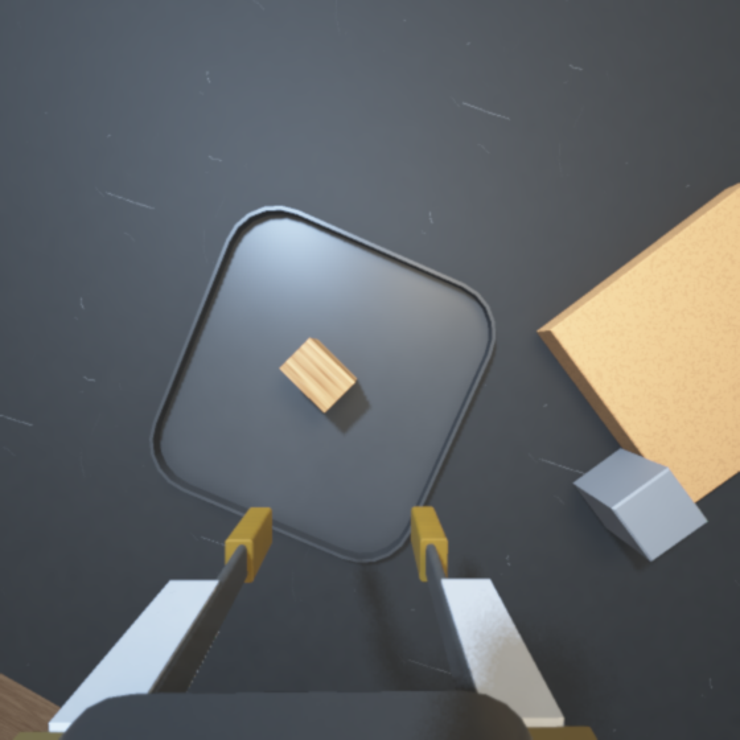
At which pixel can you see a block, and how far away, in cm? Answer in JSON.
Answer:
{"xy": [319, 373], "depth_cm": 22.3}

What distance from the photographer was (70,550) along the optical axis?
268mm

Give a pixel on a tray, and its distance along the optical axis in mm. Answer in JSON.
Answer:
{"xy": [278, 432], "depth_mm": 259}

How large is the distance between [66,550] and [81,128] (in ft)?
1.046

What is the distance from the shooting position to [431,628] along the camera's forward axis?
0.270 meters

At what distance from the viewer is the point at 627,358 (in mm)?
236

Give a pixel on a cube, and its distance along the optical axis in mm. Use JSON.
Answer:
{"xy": [640, 502], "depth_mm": 218}

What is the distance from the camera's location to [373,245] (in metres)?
0.242

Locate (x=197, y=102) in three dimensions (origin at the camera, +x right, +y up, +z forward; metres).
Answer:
(-0.125, 0.194, 0.249)

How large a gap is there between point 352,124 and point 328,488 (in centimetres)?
26.9

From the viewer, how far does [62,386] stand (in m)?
0.261

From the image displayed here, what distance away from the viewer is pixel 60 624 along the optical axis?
271 mm

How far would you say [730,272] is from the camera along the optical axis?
23.2 centimetres

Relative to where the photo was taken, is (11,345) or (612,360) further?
(11,345)

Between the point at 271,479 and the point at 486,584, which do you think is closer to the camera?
the point at 486,584

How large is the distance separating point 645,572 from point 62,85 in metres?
0.569

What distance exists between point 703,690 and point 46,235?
61.6 centimetres

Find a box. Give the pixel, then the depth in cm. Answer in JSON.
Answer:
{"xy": [666, 348], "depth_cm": 23.5}

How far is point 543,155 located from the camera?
24.9cm

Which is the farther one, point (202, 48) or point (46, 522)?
point (46, 522)

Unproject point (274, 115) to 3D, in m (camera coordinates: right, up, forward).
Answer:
(-0.070, 0.185, 0.249)
